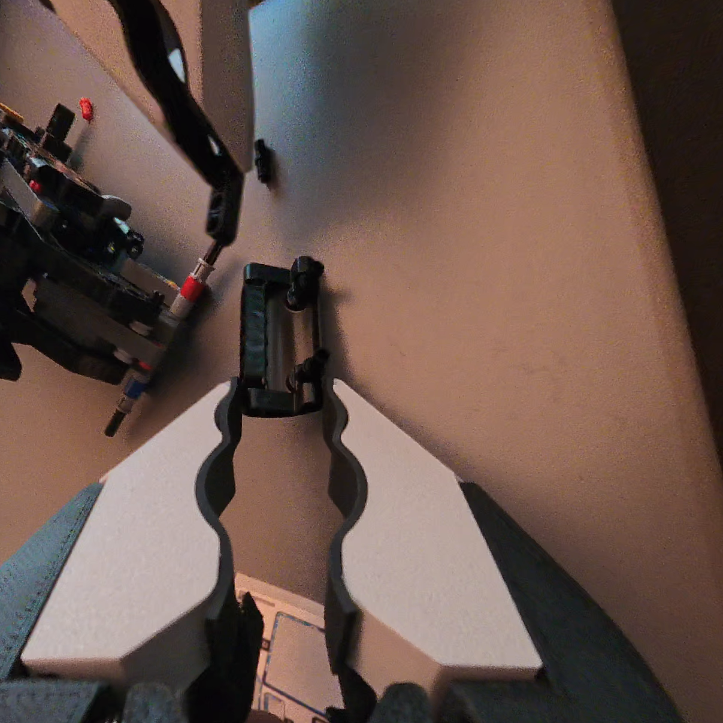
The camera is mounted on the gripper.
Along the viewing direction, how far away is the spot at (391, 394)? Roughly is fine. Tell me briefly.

Seen from the camera, the spot at (391, 394) lies at a depth of 15 centimetres.

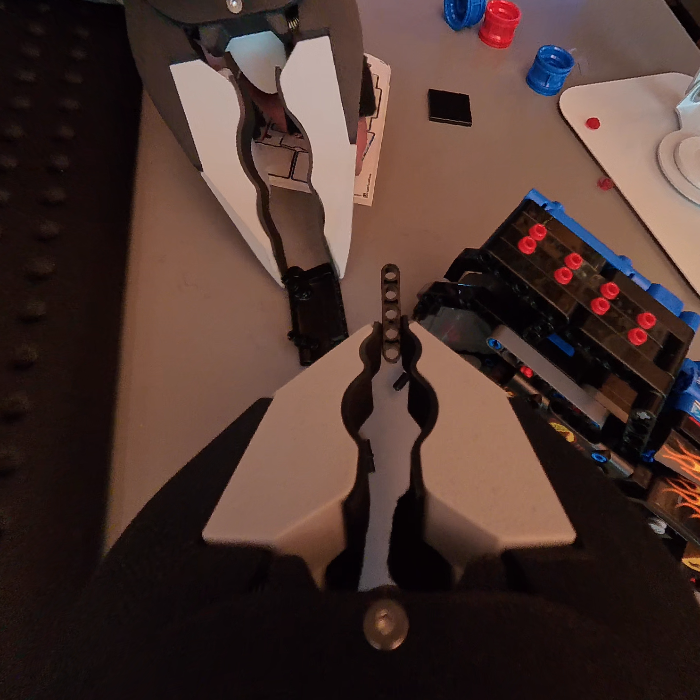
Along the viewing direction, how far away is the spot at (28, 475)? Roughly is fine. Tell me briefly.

Seen from the camera, the spot at (28, 475) lies at a depth of 16 centimetres.

